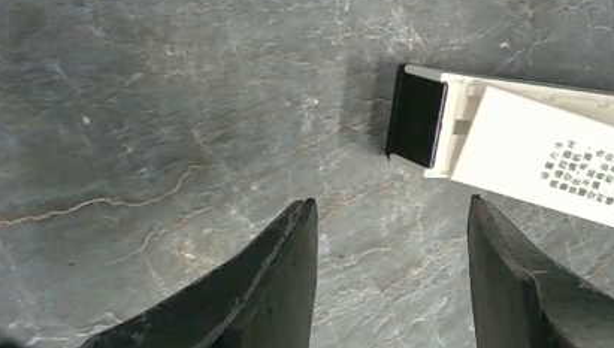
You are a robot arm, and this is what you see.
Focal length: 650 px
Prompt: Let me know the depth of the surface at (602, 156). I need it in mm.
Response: It's about 168mm away.

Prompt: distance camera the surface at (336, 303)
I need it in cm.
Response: Roughly 19.9cm from the viewpoint.

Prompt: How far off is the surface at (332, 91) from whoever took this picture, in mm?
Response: It's 180mm away.

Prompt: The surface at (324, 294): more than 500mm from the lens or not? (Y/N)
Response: N

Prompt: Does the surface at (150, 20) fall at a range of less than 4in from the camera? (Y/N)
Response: N

